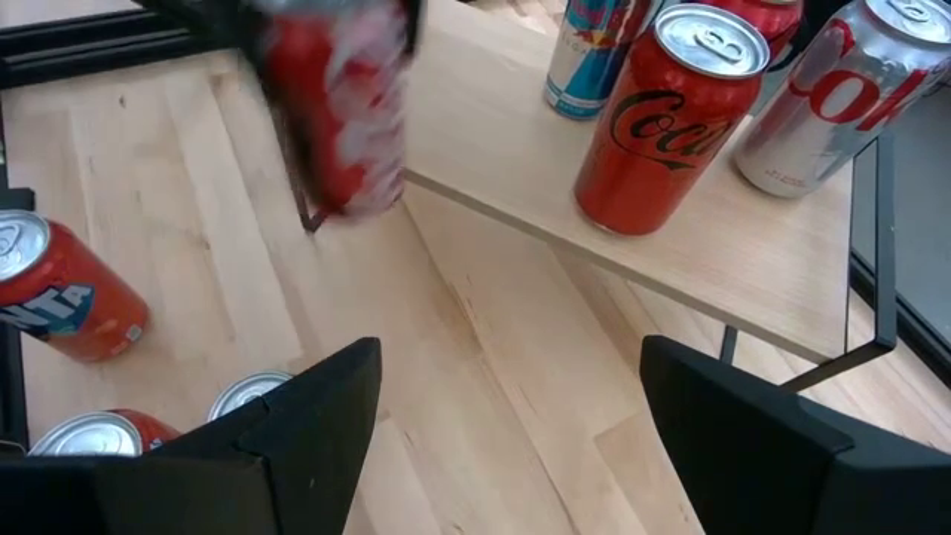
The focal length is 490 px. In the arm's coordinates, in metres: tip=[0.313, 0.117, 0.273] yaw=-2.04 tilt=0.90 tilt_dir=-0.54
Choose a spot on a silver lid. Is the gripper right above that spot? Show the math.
Silver lid: pixel (24, 228)
Where the gripper would land: (455, 495)
Gap right in the image ~ -0.279 m
Gap up in the image ~ 0.137 m
Image right, in the arm's axes = (cos(yaw), sin(yaw)) = (cos(-2.04), sin(-2.04)) = (-0.452, -0.892)
Image up, in the arm's axes = (-sin(yaw), cos(yaw)) = (0.892, -0.452)
Move = gap right * image right + gap up * image up = -0.279 * (-0.452, -0.892) + 0.137 * (0.892, -0.452) = (0.248, 0.187) m
Goal = tip + move = (0.313, 0.117) + (0.248, 0.187) = (0.561, 0.304) m
Length of the move = sqrt(0.248**2 + 0.187**2) = 0.311 m
Lined up (within 0.02 m)? 0.311 >= 0.02, so no
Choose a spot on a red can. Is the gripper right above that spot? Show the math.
Red can: pixel (70, 303)
Where the gripper would land: (455, 495)
Gap right in the image ~ -0.261 m
Gap up in the image ~ 0.103 m
Image right, in the arm's axes = (cos(yaw), sin(yaw)) = (cos(-2.04), sin(-2.04)) = (-0.452, -0.892)
Image up, in the arm's axes = (-sin(yaw), cos(yaw)) = (0.892, -0.452)
Move = gap right * image right + gap up * image up = -0.261 * (-0.452, -0.892) + 0.103 * (0.892, -0.452) = (0.210, 0.186) m
Goal = tip + move = (0.313, 0.117) + (0.210, 0.186) = (0.523, 0.303) m
Length of the move = sqrt(0.210**2 + 0.186**2) = 0.281 m
Lined up (within 0.02 m)? 0.281 >= 0.02, so no
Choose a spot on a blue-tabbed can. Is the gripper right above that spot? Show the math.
Blue-tabbed can: pixel (602, 24)
Where the gripper would land: (455, 495)
Gap right in the image ~ 0.077 m
Gap up in the image ~ 0.250 m
Image right, in the arm's axes = (cos(yaw), sin(yaw)) = (cos(-2.04), sin(-2.04)) = (-0.452, -0.892)
Image up, in the arm's axes = (-sin(yaw), cos(yaw)) = (0.892, -0.452)
Move = gap right * image right + gap up * image up = 0.077 * (-0.452, -0.892) + 0.250 * (0.892, -0.452) = (0.188, -0.182) m
Goal = tip + move = (0.313, 0.117) + (0.188, -0.182) = (0.501, -0.065) m
Length of the move = sqrt(0.188**2 + (-0.182)**2) = 0.262 m
Lined up (within 0.02 m)? 0.262 >= 0.02, so no
